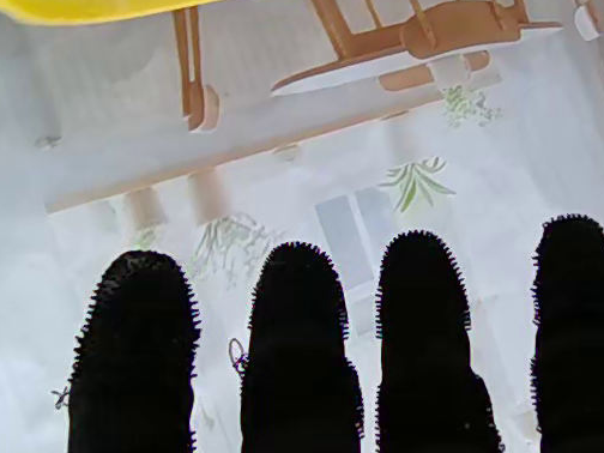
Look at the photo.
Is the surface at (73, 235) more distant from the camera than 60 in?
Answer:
No.
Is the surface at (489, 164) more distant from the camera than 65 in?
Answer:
No.
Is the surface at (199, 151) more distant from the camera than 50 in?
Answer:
No.
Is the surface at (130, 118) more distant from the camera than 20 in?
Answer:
Yes.
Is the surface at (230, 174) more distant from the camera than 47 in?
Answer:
No.
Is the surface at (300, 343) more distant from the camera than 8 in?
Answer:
No.
